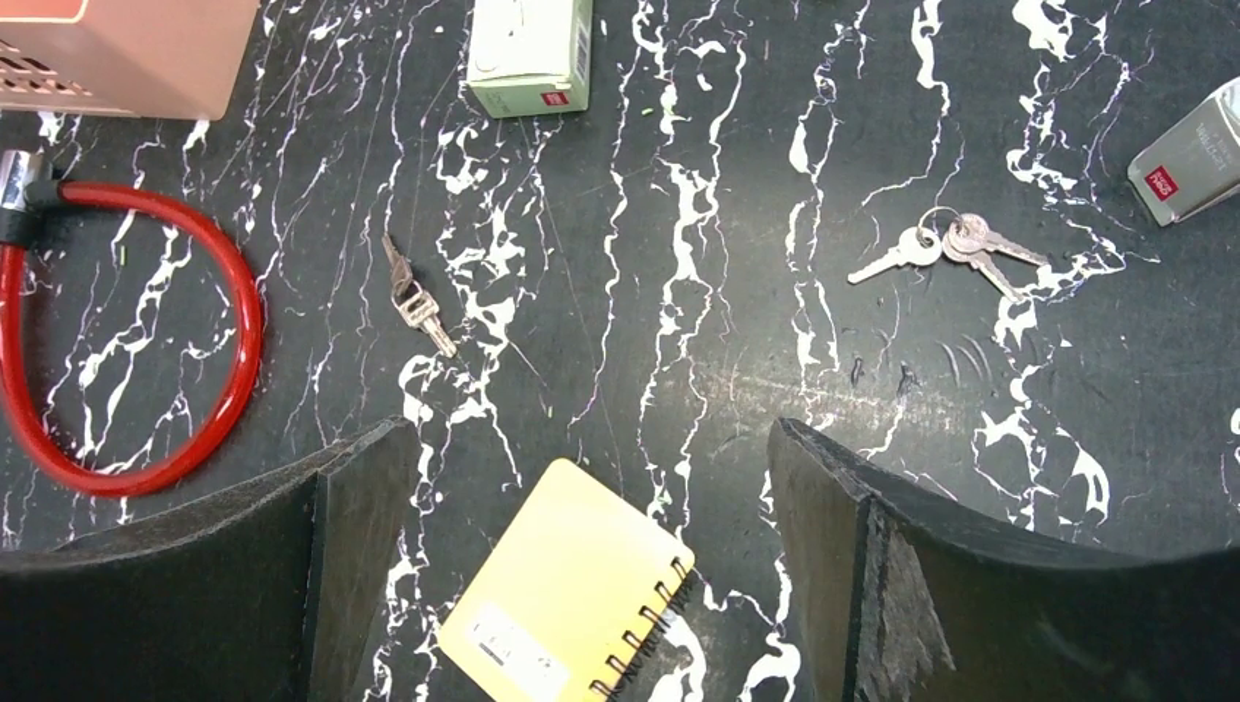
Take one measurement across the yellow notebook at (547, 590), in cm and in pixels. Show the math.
True size: about 7.9 cm
Endpoints: (492, 553), (637, 650)
Size in pixels = sqrt((637 - 492)^2 + (650 - 553)^2) = 174 px
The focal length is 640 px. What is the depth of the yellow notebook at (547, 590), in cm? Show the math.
Distance = focal length * true size / size in pixels = 640 * 7.9 / 174 = 29.1 cm
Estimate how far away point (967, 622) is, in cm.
6.4
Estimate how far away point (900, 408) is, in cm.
28.1
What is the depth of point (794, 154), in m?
0.32
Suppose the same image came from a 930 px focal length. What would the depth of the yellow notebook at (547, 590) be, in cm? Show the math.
Distance = focal length * true size / size in pixels = 930 * 7.9 / 174 = 42.2 cm
